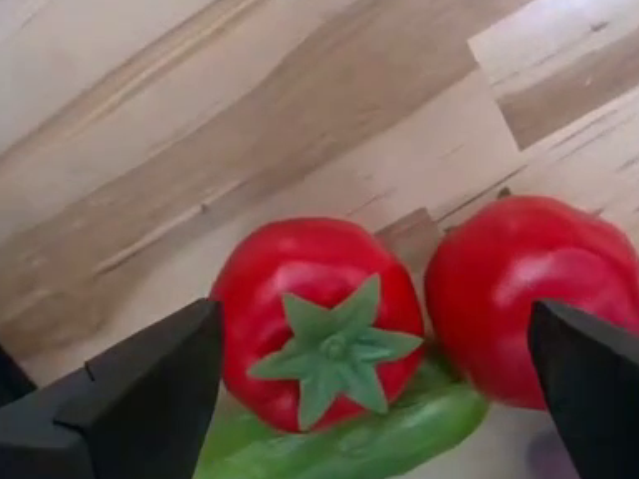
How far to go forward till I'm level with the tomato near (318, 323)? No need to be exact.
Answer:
4 cm
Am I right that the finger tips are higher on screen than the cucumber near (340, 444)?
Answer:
Yes
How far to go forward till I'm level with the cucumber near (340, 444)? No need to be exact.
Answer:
6 cm
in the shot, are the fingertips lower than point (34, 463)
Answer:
No
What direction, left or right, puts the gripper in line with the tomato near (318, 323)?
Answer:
Left
